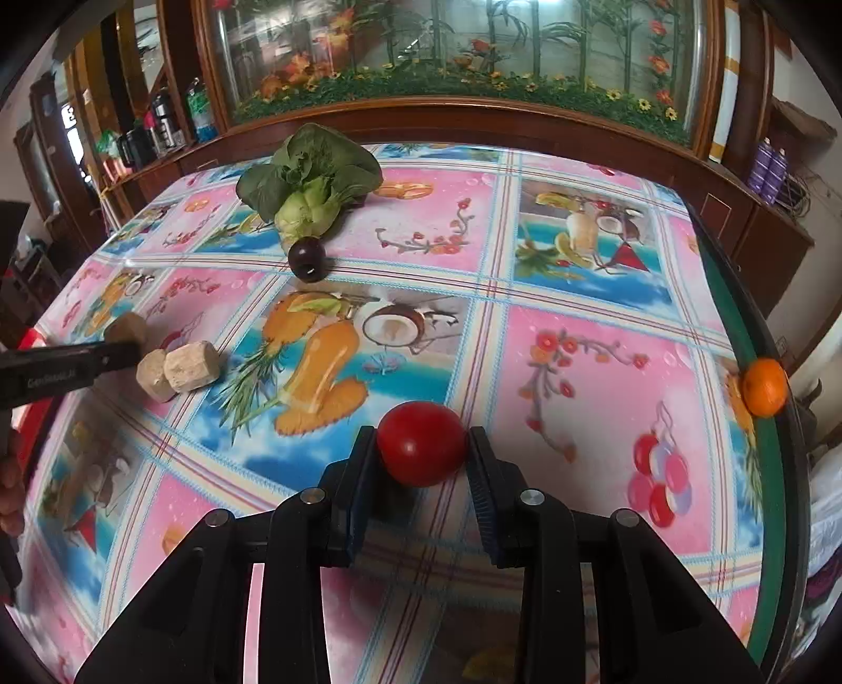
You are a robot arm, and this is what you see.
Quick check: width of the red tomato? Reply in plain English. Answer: The red tomato is approximately 1.2 inches in width.
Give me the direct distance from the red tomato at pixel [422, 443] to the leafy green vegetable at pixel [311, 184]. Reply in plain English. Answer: In the real scene, the red tomato and the leafy green vegetable are separated by 7.9 inches, point to point.
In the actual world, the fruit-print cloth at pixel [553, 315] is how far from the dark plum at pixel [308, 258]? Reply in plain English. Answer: The actual distance between the fruit-print cloth and the dark plum is close to 5.8 inches.
